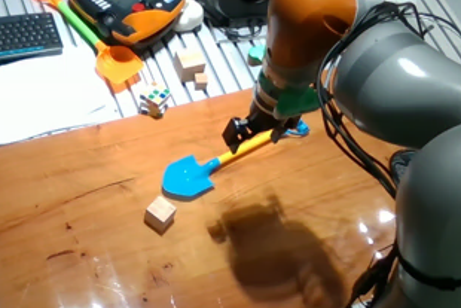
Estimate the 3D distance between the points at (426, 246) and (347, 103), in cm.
23.4
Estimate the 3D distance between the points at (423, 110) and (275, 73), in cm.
31.8
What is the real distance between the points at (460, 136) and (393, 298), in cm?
25.5
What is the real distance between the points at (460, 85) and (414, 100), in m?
0.05
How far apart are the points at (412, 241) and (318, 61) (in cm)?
37.8
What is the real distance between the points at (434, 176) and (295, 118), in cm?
57.9
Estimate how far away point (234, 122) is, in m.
1.24
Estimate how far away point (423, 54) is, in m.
0.83
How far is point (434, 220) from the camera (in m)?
0.72
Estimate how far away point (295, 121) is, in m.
1.28
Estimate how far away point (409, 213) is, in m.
0.74
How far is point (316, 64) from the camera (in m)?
1.04
